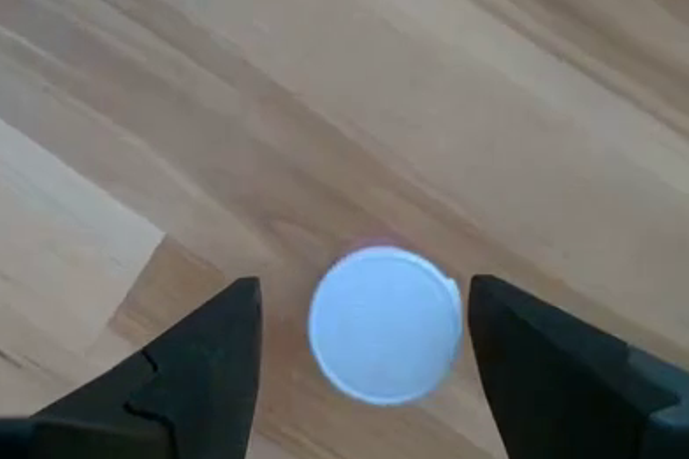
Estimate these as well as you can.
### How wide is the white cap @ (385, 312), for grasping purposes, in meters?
0.026 m

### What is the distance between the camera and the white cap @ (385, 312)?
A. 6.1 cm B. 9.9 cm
B.

